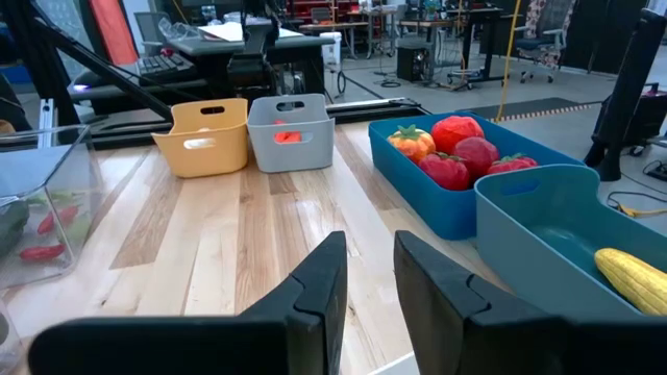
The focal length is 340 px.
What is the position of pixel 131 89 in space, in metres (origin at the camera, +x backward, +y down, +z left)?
(-0.649, -0.198, 0.402)

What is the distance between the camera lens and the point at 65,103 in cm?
64.5

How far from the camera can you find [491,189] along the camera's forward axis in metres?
0.338

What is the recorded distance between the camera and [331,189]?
19.45 inches

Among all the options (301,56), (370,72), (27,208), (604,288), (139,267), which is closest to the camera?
(604,288)

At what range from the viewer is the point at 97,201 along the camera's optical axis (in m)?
0.475

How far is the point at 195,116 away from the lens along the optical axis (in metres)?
0.670

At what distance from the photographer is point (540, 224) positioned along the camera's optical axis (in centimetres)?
37.5

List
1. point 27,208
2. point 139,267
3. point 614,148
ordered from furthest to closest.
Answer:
point 614,148 → point 139,267 → point 27,208

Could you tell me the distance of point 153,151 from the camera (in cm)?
66.7

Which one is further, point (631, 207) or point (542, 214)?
point (631, 207)

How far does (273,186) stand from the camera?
0.508 metres

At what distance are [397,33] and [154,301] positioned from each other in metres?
6.535

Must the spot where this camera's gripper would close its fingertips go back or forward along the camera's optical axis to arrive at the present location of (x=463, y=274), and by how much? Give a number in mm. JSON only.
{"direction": "back", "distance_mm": 35}

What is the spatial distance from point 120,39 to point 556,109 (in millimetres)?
5255

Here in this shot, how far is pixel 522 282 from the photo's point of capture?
0.923 ft

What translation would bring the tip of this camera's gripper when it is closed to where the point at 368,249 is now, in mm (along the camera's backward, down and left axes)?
(-259, 45, -21)

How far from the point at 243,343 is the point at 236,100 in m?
0.696

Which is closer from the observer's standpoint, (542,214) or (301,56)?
(542,214)

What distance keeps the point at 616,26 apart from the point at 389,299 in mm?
6675

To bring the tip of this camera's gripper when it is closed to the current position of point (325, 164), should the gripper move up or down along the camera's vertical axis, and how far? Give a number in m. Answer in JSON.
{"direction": "up", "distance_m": 0.063}

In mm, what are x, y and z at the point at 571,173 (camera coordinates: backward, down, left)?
(-349, -19, -242)

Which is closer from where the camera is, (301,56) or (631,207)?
(301,56)

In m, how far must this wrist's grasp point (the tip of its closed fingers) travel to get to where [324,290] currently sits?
0.044

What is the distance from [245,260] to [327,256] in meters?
0.299

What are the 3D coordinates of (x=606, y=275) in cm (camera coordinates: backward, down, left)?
(-30.2, 7.6, -24.0)

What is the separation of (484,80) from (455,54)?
81.8cm
